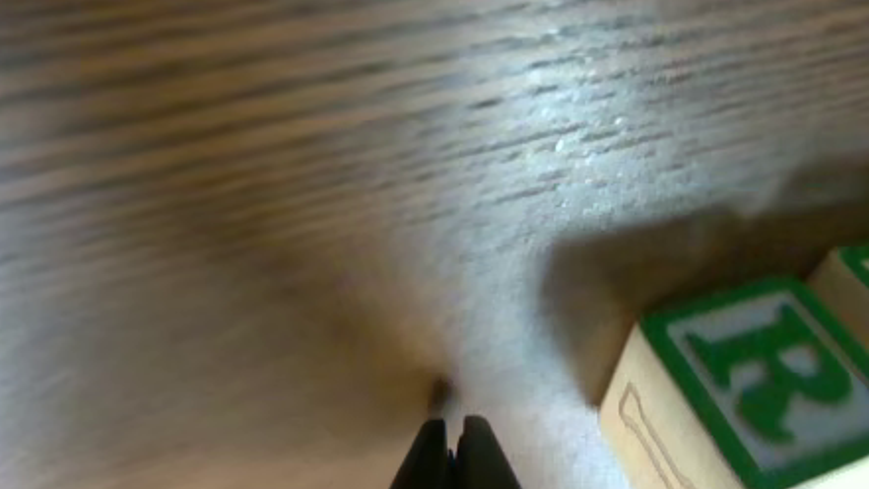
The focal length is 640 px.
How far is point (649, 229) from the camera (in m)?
0.081
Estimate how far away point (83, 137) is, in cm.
4.6
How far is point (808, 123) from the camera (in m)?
0.077
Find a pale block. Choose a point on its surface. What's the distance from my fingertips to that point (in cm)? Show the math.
Where the fingertips would meet: pixel (455, 451), depth ≈ 9.5 cm
Pale block: pixel (759, 420), depth ≈ 8.4 cm
Forward = object depth − fingertip depth = 8.4 − 9.5 = -1.1 cm
Right of the fingertips ≈ 4.0 cm
Down from the fingertips ≈ -0.8 cm
Straight-line distance = √(forward² + right² + down²) = √((-1.1)² + 4.0² + (-0.8)²) = 4.2 cm
